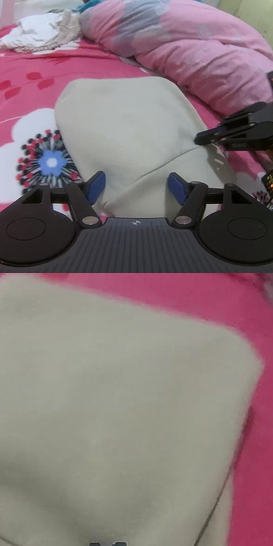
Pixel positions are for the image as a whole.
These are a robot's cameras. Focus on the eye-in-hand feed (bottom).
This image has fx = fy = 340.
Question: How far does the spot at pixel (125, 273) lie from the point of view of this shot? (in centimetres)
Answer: 41.7 centimetres

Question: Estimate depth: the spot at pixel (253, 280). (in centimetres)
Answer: 41.9 centimetres

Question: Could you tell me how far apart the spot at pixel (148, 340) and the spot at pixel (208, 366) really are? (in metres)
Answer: 0.036 metres

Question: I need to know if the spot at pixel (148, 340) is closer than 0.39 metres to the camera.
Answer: yes

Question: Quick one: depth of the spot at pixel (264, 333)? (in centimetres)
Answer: 34.1 centimetres

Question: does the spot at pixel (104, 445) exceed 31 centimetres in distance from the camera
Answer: no

